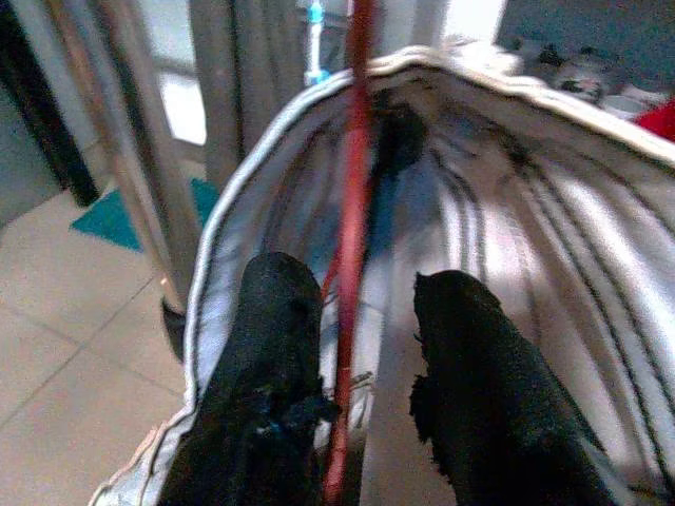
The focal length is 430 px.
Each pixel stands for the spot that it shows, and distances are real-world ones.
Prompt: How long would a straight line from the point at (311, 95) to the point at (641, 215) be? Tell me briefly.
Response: About 70 mm apart.

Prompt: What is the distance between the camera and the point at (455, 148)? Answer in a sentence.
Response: I'd estimate 109 mm.

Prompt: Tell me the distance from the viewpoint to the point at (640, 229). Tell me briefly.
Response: Somewhere near 85 mm.

